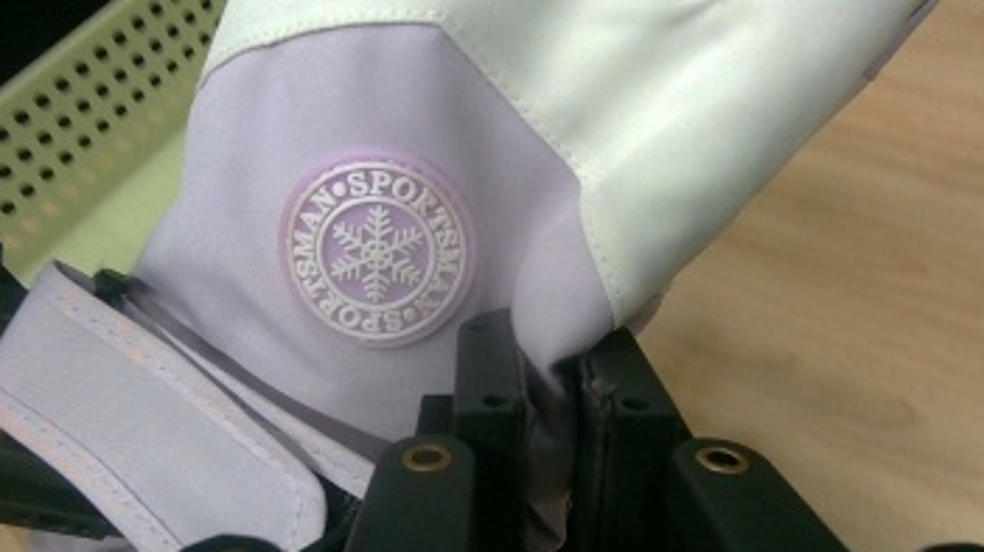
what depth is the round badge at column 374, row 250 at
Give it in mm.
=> About 95 mm.
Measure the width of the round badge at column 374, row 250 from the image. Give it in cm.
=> About 2.9 cm.
